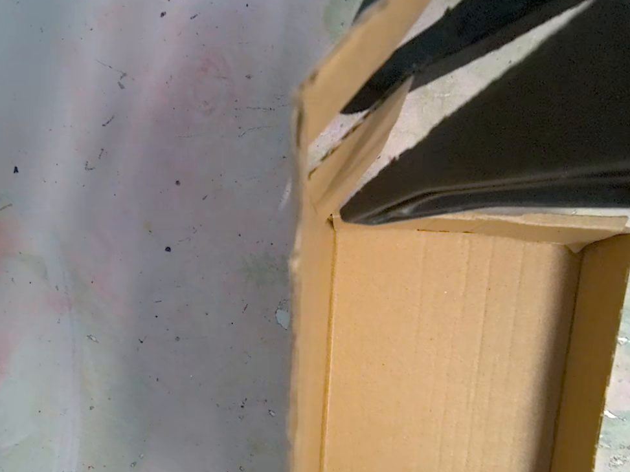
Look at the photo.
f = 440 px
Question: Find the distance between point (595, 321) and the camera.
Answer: 9.4 inches

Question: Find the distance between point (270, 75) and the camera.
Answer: 11.3 inches

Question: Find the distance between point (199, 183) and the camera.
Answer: 11.3 inches

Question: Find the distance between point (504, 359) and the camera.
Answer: 10.1 inches

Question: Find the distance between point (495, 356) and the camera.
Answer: 10.2 inches

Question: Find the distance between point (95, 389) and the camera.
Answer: 11.3 inches

